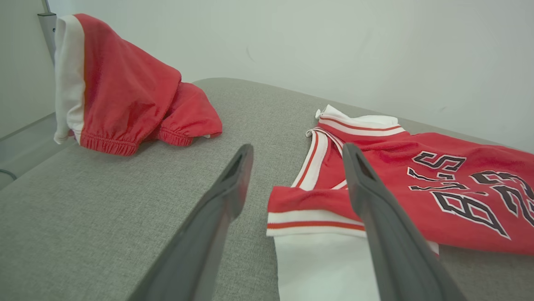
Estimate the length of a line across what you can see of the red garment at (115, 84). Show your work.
True span ~ 14.6 cm
Endpoints: (56, 84), (194, 85)
Span in pixels = sqrt((194 - 56)**2 + (85 - 84)**2) = 138 px
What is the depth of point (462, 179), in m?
0.25
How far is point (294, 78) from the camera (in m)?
0.62
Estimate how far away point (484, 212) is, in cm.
19.6
